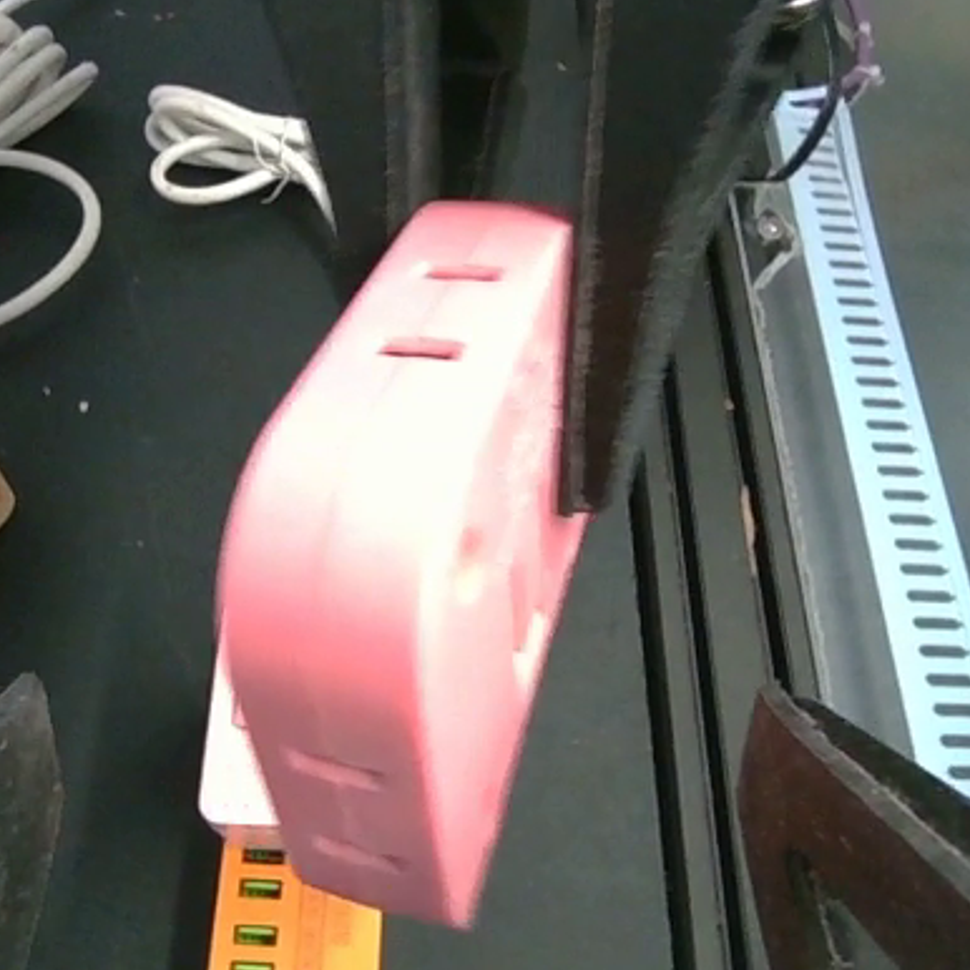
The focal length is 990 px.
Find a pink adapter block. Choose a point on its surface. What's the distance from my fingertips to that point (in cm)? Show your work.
Where the fingertips would meet: at (402, 750), depth ≈ 9.6 cm
Pink adapter block: at (400, 551), depth ≈ 7.0 cm
Forward = object depth − fingertip depth = 7.0 − 9.6 = -2.6 cm
Right of the fingertips ≈ 0.0 cm
Down from the fingertips ≈ -2.3 cm
Straight-line distance = √(forward² + right² + down²) = √((-2.6)² + 0.0² + (-2.3)²) = 3.5 cm
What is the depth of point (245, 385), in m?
0.416
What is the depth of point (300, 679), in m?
0.073
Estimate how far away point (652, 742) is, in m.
0.361
